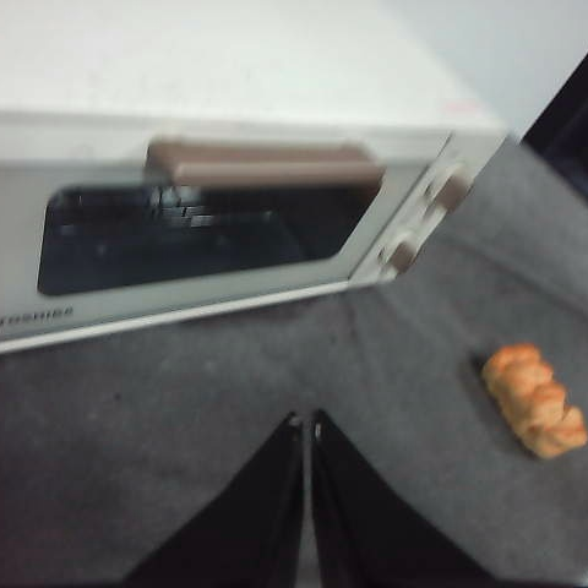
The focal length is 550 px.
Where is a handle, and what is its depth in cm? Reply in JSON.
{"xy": [194, 164], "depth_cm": 25.3}
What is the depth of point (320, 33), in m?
0.374
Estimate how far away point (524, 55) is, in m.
1.271
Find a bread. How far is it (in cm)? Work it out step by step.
Pixel: (526, 391)
Opposite edges: (500, 349), (566, 450)
Span in the image = √((566 − 500)² + (450 − 349)²) = 121 px
True span ≈ 10.1 cm
Depth = focal length × true span ÷ span in the image = 550 × 10.1 ÷ 121 = 45.9 cm
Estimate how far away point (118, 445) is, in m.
0.352
